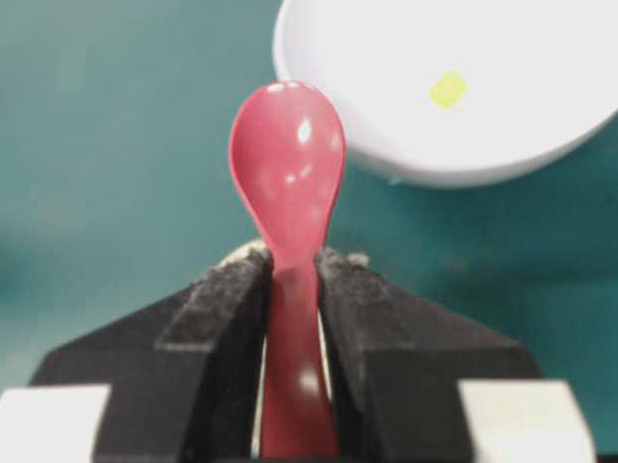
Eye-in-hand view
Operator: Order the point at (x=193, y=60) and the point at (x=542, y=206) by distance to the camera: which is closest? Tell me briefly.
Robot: The point at (x=542, y=206), I think.
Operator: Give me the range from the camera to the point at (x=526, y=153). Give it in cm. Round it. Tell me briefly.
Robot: I'd say 23cm.
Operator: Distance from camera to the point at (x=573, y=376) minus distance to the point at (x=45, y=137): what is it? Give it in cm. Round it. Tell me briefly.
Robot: I'd say -11cm.
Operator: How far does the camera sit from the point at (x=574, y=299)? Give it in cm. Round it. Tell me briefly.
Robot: About 27cm from the camera.
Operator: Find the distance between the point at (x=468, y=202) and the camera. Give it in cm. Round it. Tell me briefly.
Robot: Approximately 30cm.
